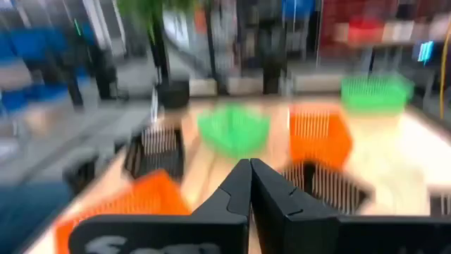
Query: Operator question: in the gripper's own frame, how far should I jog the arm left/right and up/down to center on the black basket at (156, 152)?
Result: left: 0.169 m / down: 0.176 m
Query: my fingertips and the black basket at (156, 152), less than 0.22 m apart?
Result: no
